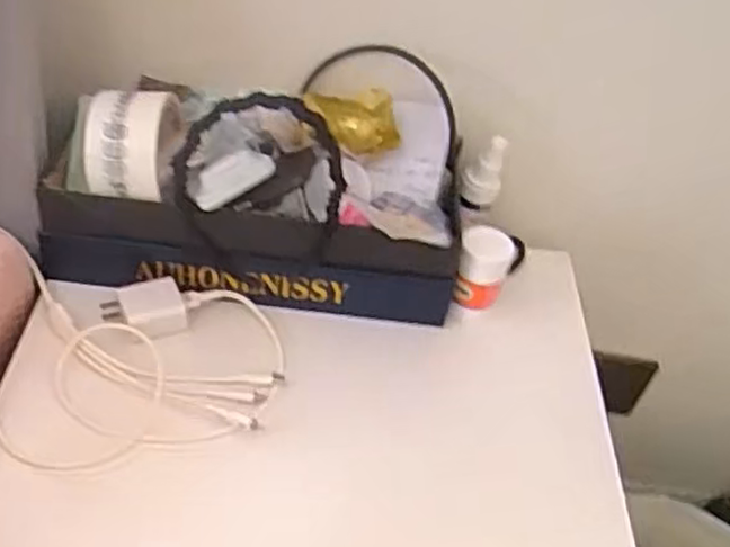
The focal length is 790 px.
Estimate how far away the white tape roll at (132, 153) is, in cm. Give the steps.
Edges: (133, 90), (134, 200)
Physical size ≈ 9.0 cm
Size in the image = √((134 - 133)² + (200 - 90)²) = 110 px
Distance from the camera = focal length · physical size / size in the image = 790 · 9.0 / 110 = 64.6 cm
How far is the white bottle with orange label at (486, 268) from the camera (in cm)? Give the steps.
Edges: (489, 225), (477, 313)
Physical size ≈ 7.5 cm
Size in the image = √((489 - 477)² + (313 - 225)²) = 89 px
Distance from the camera = focal length · physical size / size in the image = 790 · 7.5 / 89 = 66.6 cm
